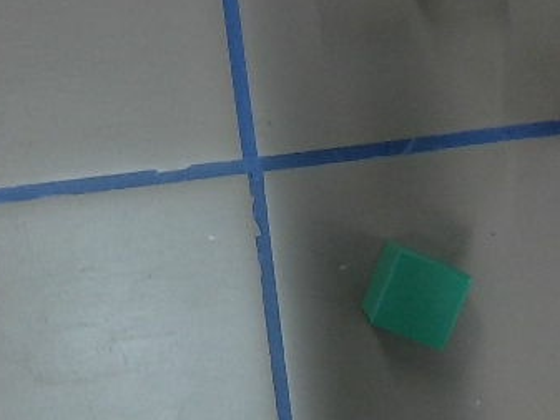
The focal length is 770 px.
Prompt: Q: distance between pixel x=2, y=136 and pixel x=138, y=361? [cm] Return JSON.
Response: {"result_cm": 17.0}

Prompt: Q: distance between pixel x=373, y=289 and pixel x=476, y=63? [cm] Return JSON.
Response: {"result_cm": 15.9}

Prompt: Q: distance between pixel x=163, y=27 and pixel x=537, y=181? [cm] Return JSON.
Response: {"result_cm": 26.1}

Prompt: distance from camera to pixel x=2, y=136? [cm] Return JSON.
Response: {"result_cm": 49.4}

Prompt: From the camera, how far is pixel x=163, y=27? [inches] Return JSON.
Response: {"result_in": 19.3}

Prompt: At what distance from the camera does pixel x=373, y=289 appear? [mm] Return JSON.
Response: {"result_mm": 491}

